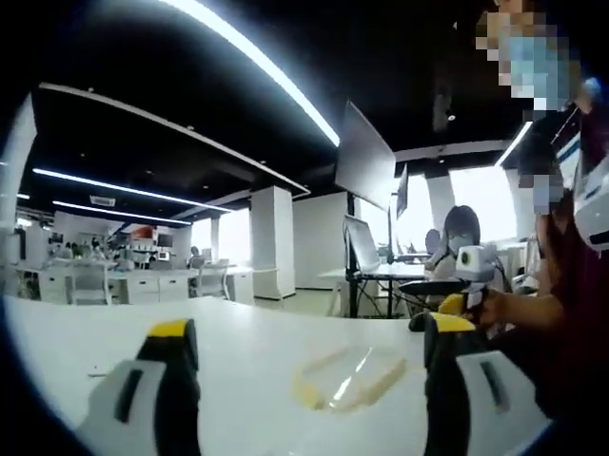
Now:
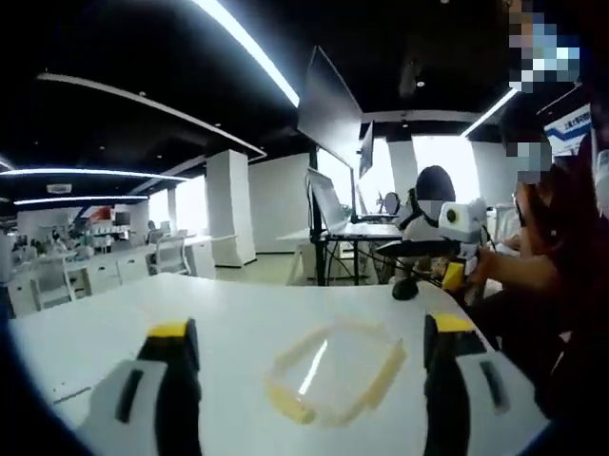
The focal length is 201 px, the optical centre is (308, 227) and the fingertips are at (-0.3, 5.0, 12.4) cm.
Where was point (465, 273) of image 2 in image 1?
[468, 305]
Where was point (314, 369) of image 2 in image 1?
[332, 374]
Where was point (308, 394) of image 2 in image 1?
[324, 390]
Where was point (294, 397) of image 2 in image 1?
[313, 391]
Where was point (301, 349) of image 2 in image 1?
[323, 361]
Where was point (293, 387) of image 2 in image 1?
[314, 385]
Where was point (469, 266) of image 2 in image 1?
[472, 299]
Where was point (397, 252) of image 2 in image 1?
[417, 290]
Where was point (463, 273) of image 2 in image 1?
[465, 305]
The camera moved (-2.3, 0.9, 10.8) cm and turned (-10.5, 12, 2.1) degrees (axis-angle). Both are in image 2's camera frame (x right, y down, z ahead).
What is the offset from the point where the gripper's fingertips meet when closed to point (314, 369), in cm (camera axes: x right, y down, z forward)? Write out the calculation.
Match in image 1: (332, 374)
Lens distortion: too large to triangulate
Estimated depth ≈ 24.3 cm
Right of the camera ≈ 0.9 cm
Down from the camera ≈ 21.0 cm
Offset = (right, down, depth) − fingertips = (0.9, 21.0, 24.3) − (-0.3, 5.0, 12.4) = (1.2, 16.0, 11.9) cm
Between the fingers? no
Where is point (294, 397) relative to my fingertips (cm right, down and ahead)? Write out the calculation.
Match in image 1: (313, 391)
Lens distortion: significant, but it mostly cancels in the depth
With the camera's turn undone = (313, 391) rotated by (10.5, -12, -2.1) degrees = (277, 339)
Disparity in y = 339 − 397 = -58 px
Pixels from centre = 339 − 227 = 112 px
Depth = (focal length × move down − pixels from centre × move ahead) ÷ disparity = (201 × 0.9 − 112 × 10.8) ÷ (-58) = (180.9 − 1209.6) ÷ (-58) = -1028.7 ÷ (-58) = 17.7 cm
Right of the camera ≈ -1.6 cm
Down from the camera ≈ 20.6 cm
Offset = (right, down, depth) − fingertips = (-1.6, 20.6, 17.7) − (-0.3, 5.0, 12.4) = (-1.3, 15.6, 5.3) cm
Between the fingers? no
